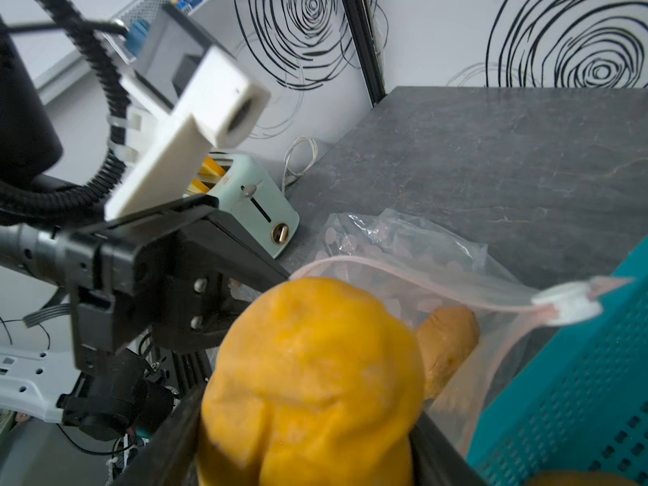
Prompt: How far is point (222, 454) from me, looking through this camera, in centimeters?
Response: Around 6 centimeters.

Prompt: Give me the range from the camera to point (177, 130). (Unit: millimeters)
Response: That's 106 millimeters.

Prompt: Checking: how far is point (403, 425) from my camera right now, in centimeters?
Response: Approximately 7 centimeters.

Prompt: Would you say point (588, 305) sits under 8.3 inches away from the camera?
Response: Yes

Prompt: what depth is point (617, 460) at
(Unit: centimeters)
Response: Around 22 centimeters.

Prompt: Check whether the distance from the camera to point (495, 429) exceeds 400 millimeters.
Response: No

